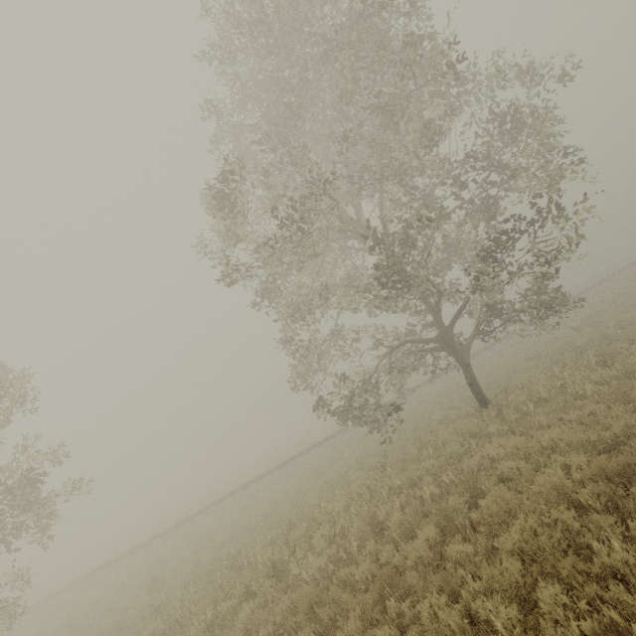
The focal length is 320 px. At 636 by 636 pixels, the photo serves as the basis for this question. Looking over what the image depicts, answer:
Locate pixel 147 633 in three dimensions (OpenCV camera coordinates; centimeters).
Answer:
(-468, 866, 873)

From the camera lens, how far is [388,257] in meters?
10.4

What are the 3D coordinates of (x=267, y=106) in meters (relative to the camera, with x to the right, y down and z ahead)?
(-1.92, -8.10, 12.20)

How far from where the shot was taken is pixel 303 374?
47.2 feet

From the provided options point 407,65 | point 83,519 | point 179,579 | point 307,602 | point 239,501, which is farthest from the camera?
point 83,519

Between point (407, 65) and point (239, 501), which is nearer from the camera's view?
point (407, 65)

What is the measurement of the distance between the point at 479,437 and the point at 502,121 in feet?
35.5

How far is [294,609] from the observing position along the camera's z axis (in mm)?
6695

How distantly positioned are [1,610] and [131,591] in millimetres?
4408

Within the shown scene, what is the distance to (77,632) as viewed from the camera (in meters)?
13.0

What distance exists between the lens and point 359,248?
15.2 metres

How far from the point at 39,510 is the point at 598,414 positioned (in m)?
16.6

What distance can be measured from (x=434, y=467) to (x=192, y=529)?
18460 millimetres

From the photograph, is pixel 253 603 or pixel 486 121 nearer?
pixel 253 603

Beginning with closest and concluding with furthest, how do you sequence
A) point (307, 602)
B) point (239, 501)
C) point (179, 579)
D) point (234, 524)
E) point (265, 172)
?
point (307, 602)
point (265, 172)
point (179, 579)
point (234, 524)
point (239, 501)

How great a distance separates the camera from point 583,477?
5996mm

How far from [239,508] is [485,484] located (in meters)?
16.9

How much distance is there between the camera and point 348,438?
78.2 ft

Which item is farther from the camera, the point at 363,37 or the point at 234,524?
the point at 234,524

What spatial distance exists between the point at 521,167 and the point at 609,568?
36.2 feet

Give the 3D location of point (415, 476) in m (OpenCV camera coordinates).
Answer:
(3.00, 4.86, 9.74)
